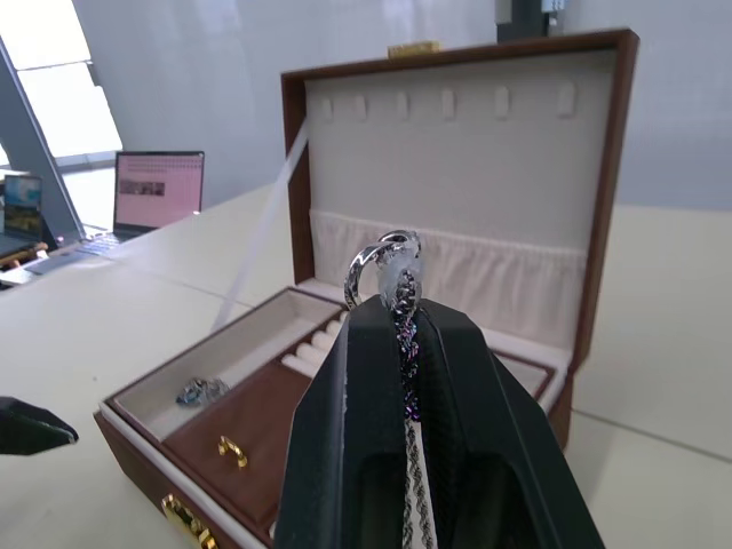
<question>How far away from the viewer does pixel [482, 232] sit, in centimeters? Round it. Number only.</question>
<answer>28</answer>
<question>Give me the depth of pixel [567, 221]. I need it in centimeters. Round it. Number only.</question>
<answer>24</answer>
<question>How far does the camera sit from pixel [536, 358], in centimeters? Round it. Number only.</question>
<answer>25</answer>
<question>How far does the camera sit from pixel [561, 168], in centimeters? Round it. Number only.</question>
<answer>24</answer>
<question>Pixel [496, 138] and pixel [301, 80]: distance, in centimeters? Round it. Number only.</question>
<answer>16</answer>
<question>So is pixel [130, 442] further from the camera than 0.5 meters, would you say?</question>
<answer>nope</answer>
